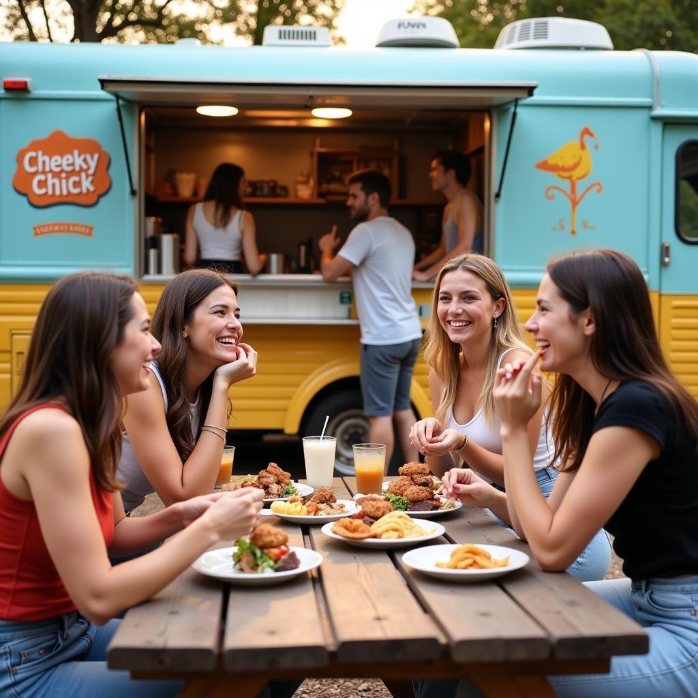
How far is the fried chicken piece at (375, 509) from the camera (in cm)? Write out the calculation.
Edges: (358, 505), (392, 505)
Actual size ≈ 9.5 cm
Size in the image = 392 - 358 = 34 px
Focal length ≈ 910 px
Distance = focal length × actual size / size in the image = 910 × 9.5 / 34 = 254.3 cm
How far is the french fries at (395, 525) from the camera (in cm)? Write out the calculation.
Edges: (370, 530), (425, 530)
Actual size ≈ 14.6 cm
Size in the image = 425 - 370 = 55 px
Distance = focal length × actual size / size in the image = 910 × 14.6 / 55 = 241.6 cm
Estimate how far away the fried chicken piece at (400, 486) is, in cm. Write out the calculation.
Edges: (387, 485), (413, 485)
Actual size ≈ 8.0 cm
Size in the image = 413 - 387 = 26 px
Distance = focal length × actual size / size in the image = 910 × 8.0 / 26 = 280.0 cm
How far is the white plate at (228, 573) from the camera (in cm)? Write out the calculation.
Edges: (192, 566), (320, 566)
Actual size ≈ 29.5 cm
Size in the image = 320 - 192 = 128 px
Distance = focal length × actual size / size in the image = 910 × 29.5 / 128 = 209.7 cm
